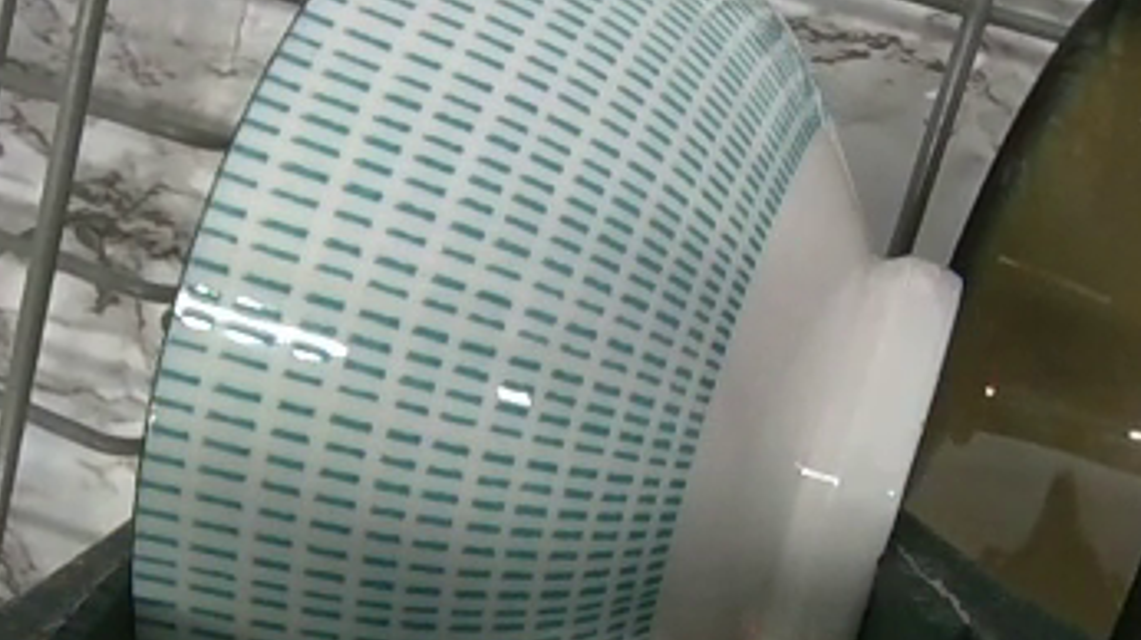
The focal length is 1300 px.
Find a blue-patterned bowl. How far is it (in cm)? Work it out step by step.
Position in the image: (542, 390)
Endpoints: (192, 253), (899, 489)
Apparent size = sqrt((899 - 192)**2 + (489 - 253)**2) = 745 px
Real size ~ 6.5 cm
Depth = focal length * real size / apparent size = 1300 * 6.5 / 745 = 11.3 cm
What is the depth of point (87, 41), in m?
0.202
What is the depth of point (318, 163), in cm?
10.3
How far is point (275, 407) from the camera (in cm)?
10.2
